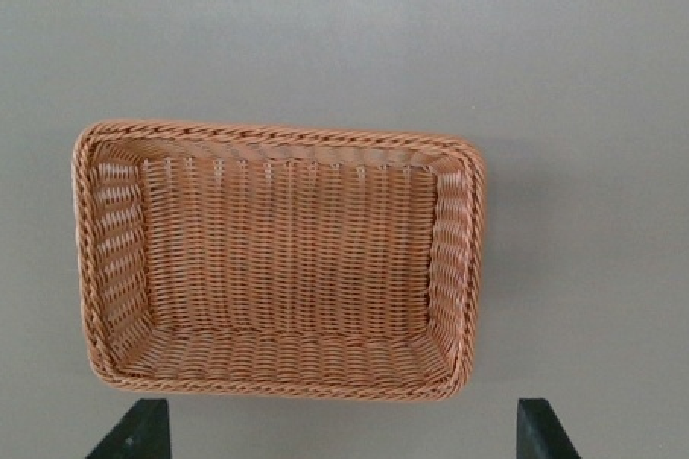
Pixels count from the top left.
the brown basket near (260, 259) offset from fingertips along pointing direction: 15.6 inches
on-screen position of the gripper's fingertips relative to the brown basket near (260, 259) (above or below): Below
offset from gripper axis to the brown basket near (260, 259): 4.2 inches left, 1.6 inches down
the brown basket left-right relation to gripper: Left
